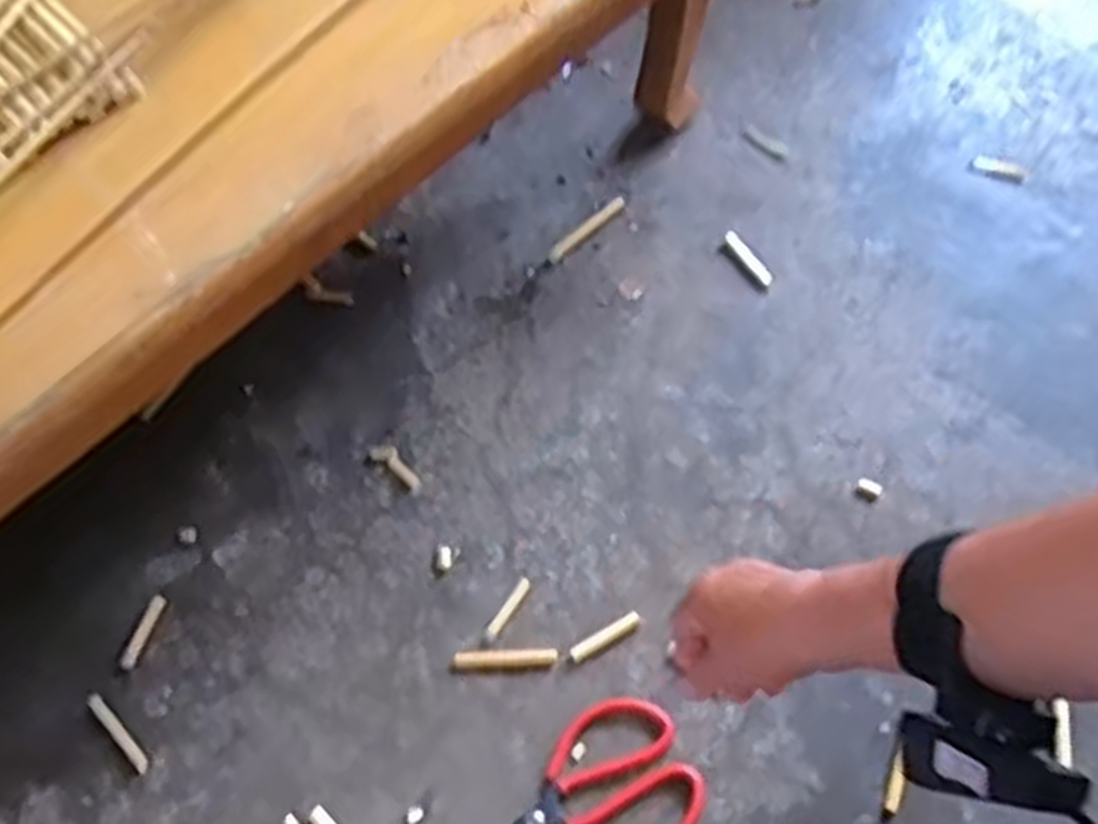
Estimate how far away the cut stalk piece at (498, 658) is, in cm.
72.3
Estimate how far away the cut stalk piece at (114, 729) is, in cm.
71.1
